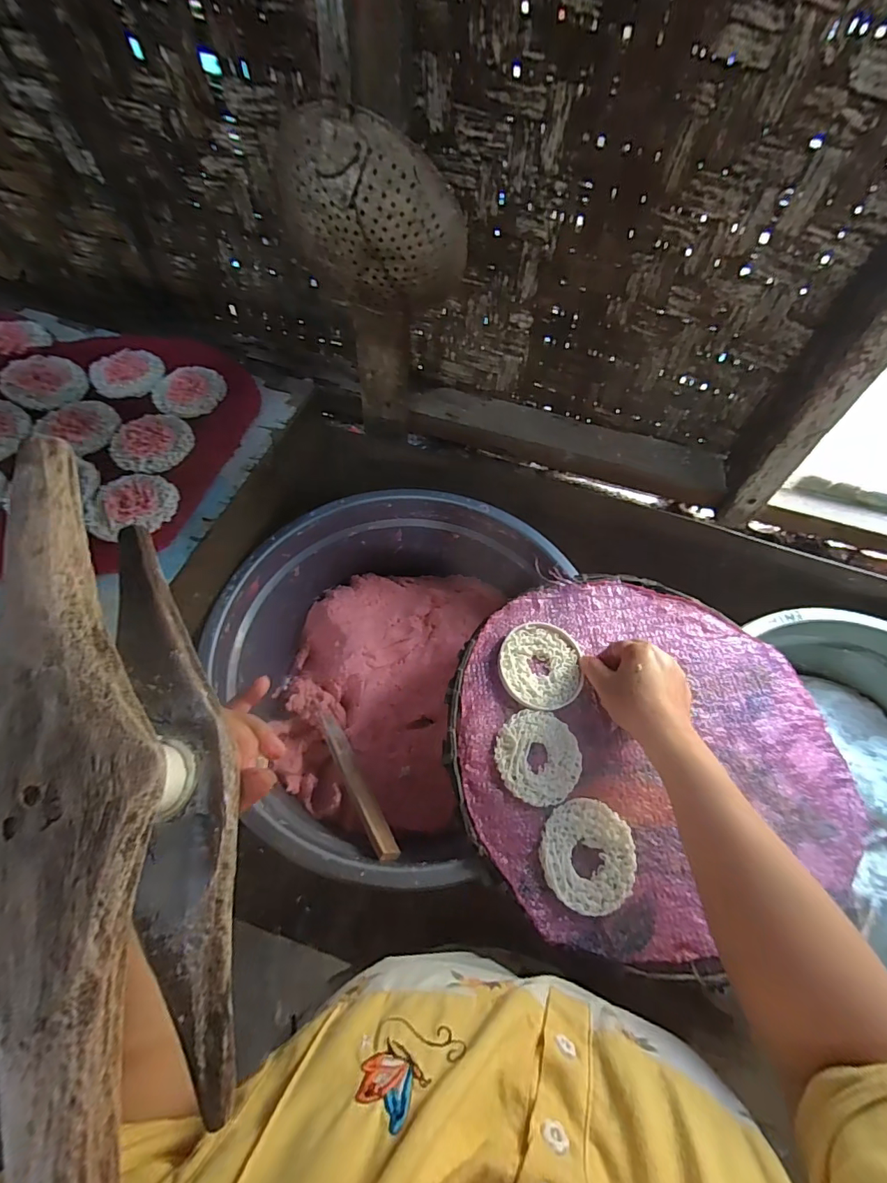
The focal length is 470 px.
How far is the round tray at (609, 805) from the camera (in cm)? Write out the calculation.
Edges: (456, 792), (859, 792)
Physical size ≈ 38.0 cm
Size in the image = 859 - 456 = 403 px
Depth = focal length * physical size / size in the image = 470 * 38.0 / 403 = 44.3 cm
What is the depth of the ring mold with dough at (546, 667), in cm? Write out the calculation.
Edges: (540, 623), (540, 711)
Physical size ≈ 8.7 cm
Size in the image = 711 - 623 = 88 px
Depth = focal length * physical size / size in the image = 470 * 8.7 / 88 = 46.5 cm
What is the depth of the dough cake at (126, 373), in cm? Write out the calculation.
Edges: (88, 372), (165, 372)
Physical size ≈ 9.1 cm
Size in the image = 165 - 88 = 77 px
Depth = focal length * physical size / size in the image = 470 * 9.1 / 77 = 55.5 cm
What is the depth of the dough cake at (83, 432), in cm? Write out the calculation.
Edges: (49, 412), (106, 446)
Physical size ≈ 7.2 cm
Size in the image = sqrt((106 - 49)^2 + (446 - 412)^2) = 66 px
Depth = focal length * physical size / size in the image = 470 * 7.2 / 66 = 51.3 cm
